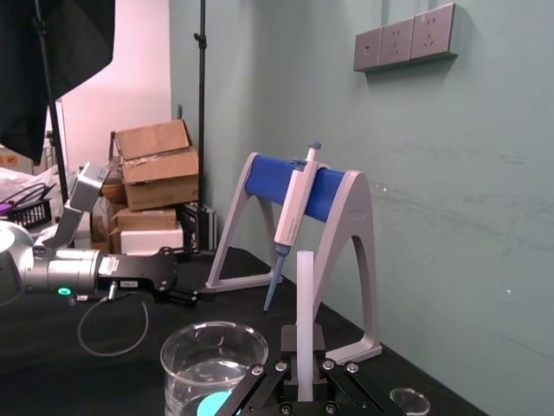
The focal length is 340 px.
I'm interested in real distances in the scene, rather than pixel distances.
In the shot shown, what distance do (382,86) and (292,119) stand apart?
1.304 feet

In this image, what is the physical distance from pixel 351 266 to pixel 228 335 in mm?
678

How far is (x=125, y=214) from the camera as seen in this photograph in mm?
1767

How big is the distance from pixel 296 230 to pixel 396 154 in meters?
0.458

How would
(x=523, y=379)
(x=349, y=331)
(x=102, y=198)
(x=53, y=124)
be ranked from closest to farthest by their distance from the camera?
(x=349, y=331), (x=523, y=379), (x=53, y=124), (x=102, y=198)

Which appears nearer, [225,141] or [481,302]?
[481,302]

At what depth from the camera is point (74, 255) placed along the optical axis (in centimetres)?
42.6

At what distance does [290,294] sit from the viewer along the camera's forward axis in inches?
27.03

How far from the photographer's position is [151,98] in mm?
2466

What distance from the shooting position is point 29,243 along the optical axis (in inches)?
16.87

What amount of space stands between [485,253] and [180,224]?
158.6 cm

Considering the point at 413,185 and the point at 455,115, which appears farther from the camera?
the point at 413,185

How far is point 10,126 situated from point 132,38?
1.599 metres

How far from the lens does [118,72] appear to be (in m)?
2.316

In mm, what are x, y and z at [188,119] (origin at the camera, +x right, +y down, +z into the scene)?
(-599, -613, 2209)

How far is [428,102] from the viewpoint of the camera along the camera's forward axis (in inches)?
28.76

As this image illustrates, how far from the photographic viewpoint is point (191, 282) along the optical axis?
27.92 inches

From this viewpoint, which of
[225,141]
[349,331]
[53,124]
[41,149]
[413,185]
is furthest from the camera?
[225,141]

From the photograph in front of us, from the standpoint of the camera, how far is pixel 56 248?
1.332 feet

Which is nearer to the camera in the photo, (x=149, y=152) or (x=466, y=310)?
(x=466, y=310)

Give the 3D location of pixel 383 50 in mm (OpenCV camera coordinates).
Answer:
(236, -372, 775)

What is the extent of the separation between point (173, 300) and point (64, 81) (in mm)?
1030

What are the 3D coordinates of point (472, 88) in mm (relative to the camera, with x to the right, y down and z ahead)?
(369, -240, 651)
